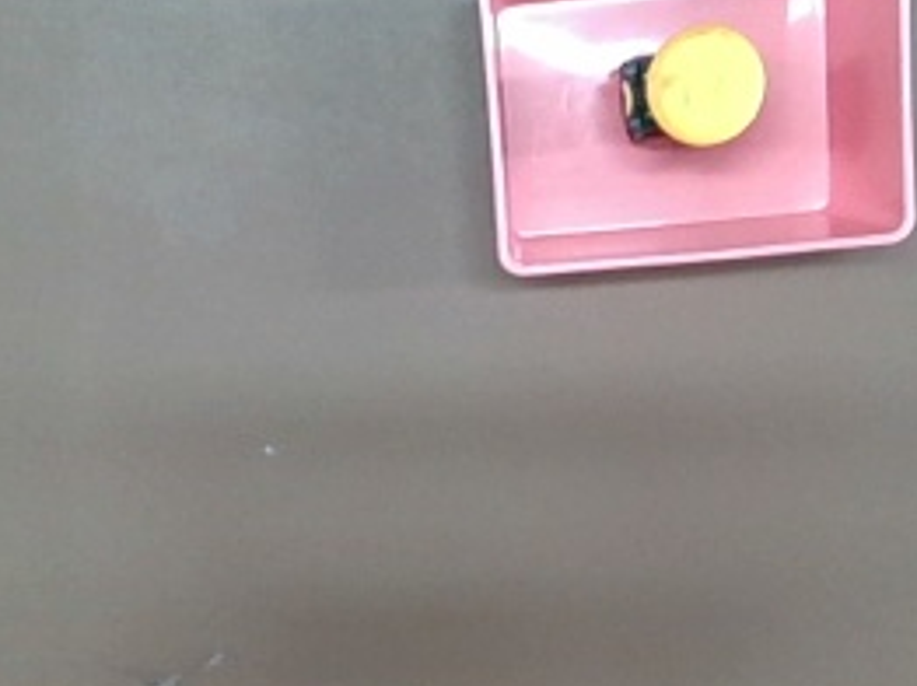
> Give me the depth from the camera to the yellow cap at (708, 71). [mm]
446 millimeters
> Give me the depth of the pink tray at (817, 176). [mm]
531 millimeters
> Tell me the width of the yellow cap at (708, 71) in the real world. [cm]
4.0 centimeters
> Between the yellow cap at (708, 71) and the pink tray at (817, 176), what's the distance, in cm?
10.7 centimeters
